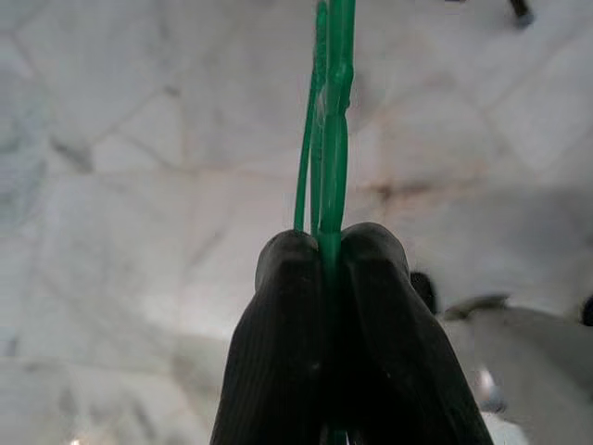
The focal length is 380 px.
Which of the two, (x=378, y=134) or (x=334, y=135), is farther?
(x=378, y=134)

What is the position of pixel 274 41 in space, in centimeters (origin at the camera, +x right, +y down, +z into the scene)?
(-4.4, -37.2, 77.2)

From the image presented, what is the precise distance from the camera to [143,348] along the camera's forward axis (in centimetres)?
73.7

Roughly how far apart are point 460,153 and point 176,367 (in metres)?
0.65

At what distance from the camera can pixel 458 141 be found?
2.017ft

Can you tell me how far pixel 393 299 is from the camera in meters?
0.06

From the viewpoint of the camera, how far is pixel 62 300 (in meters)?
0.80

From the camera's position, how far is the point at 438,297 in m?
0.60

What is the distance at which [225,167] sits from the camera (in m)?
0.71

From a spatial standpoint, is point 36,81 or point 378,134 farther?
point 36,81

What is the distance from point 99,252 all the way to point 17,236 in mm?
220

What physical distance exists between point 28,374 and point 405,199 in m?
0.85

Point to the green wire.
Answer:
(326, 120)

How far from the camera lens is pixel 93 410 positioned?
752mm

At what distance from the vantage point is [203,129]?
0.75 meters

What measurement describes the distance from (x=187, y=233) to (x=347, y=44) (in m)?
0.69

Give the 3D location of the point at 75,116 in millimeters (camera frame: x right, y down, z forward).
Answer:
(-492, -234, 832)

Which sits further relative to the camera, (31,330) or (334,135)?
(31,330)
